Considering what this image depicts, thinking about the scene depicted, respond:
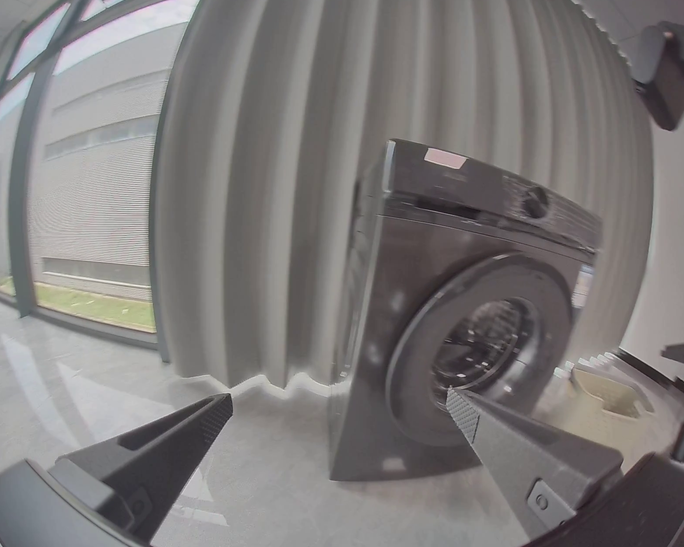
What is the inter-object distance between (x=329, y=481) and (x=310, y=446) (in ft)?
0.469

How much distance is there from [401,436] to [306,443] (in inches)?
14.13

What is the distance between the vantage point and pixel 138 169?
771 mm

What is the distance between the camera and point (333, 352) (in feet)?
2.709

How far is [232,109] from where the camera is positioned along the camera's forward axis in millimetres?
570

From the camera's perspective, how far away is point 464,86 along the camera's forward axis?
0.665 meters

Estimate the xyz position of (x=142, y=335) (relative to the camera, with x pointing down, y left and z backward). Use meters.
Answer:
(0.325, 1.067, -0.934)

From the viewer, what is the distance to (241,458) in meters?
0.529

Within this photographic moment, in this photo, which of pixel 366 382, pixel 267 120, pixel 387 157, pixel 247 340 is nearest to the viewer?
pixel 387 157

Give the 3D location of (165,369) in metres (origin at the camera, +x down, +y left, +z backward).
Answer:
(0.435, 0.797, -0.810)

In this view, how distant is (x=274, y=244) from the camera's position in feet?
2.358

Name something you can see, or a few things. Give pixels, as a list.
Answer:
- tall window (80, 172)

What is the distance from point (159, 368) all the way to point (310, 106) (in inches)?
48.06

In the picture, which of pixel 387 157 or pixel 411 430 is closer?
pixel 387 157

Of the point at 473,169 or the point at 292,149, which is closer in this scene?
the point at 473,169

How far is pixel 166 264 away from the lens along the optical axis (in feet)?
2.179

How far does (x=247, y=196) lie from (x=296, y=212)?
173 mm

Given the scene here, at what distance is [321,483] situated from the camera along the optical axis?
19.59 inches
